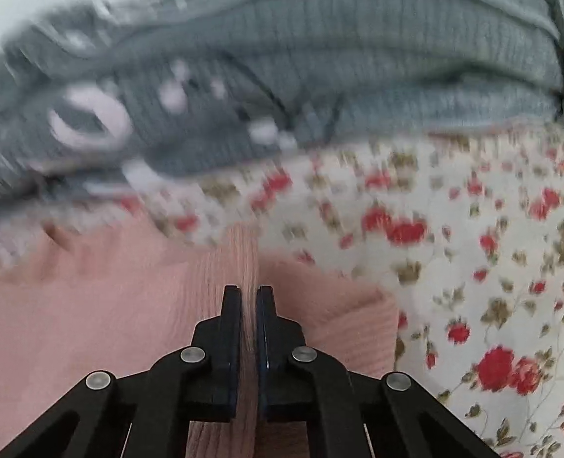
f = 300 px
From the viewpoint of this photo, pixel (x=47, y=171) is 26.2 centimetres away.
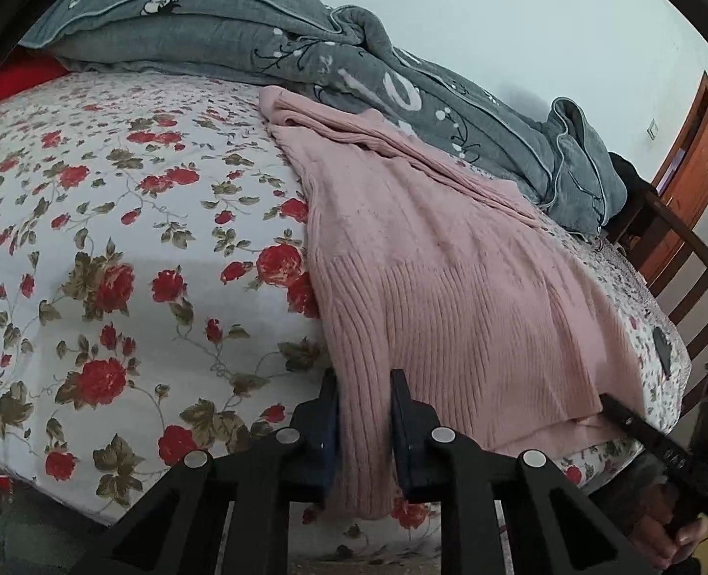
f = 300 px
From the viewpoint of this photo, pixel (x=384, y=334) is 11.0 centimetres away.
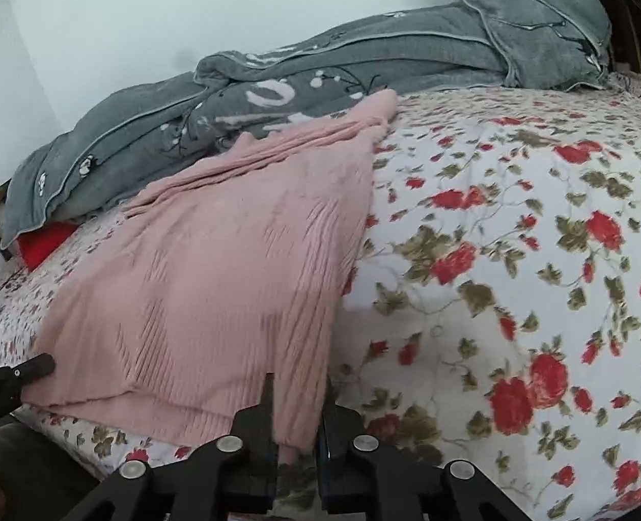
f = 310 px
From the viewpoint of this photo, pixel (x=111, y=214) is 64.9 centimetres away.
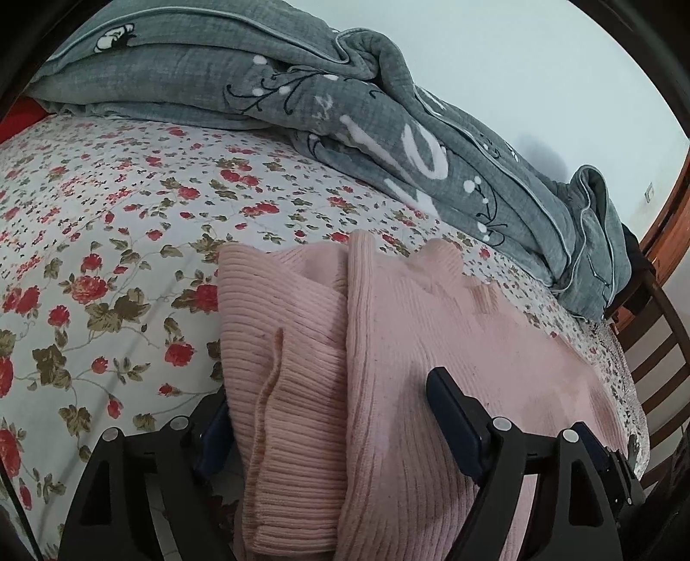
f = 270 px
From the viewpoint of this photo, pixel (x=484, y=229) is 39.7 centimetres away.
